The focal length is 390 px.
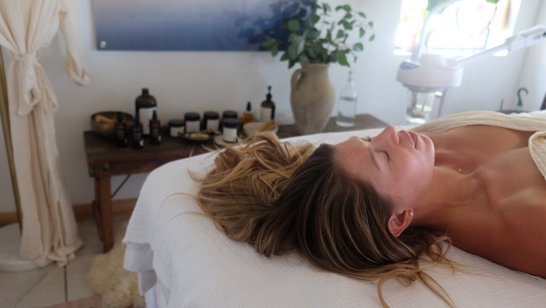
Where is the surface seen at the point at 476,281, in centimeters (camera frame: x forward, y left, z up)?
(88, -45, -28)

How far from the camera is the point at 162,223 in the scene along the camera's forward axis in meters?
1.06

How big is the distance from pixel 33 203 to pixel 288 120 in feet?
4.49

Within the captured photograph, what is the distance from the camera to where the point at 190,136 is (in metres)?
1.91

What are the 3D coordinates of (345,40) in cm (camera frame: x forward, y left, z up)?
(209, -38, 60)

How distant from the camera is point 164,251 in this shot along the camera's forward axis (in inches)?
39.7

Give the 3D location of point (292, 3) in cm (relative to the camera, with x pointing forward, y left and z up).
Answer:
(212, -11, 81)

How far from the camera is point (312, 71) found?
6.68 ft

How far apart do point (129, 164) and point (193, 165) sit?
0.58 m

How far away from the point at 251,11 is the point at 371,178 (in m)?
1.39

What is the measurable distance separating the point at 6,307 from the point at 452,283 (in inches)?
65.6

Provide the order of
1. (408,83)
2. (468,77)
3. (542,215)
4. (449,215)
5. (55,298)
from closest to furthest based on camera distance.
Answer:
(542,215) < (449,215) < (55,298) < (408,83) < (468,77)

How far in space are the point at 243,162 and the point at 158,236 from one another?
0.32 meters

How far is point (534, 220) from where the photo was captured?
0.94m

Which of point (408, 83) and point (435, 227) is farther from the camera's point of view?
point (408, 83)

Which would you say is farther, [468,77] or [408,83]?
[468,77]

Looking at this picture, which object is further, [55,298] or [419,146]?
[55,298]

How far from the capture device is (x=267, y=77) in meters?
2.28

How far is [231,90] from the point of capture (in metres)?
2.23

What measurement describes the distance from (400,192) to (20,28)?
1442 mm

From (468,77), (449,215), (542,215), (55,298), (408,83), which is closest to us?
(542,215)

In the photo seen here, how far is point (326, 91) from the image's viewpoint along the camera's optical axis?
6.75 feet

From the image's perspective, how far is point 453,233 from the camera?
1.07 m
